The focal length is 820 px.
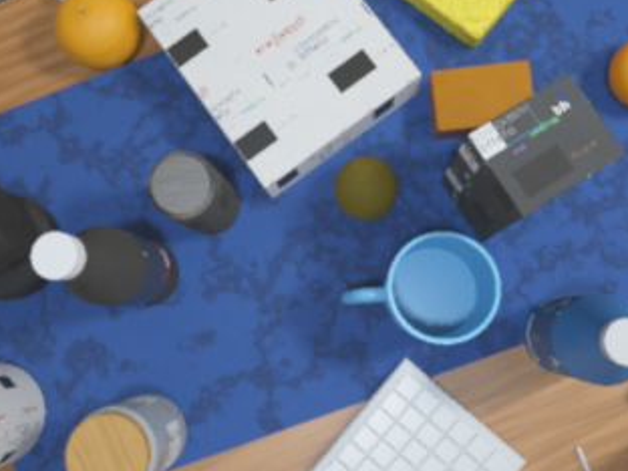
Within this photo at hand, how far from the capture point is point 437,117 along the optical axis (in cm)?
71.0

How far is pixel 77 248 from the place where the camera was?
20.64 inches

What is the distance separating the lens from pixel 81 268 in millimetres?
536

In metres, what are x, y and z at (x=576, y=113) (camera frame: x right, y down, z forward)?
(0.173, -0.081, 0.547)

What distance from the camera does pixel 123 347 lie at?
746 millimetres

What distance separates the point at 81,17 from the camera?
27.74 inches

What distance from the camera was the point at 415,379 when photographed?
2.345 ft

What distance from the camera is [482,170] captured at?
0.571m

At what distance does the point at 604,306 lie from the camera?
0.583 metres

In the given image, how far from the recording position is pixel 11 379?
702 millimetres
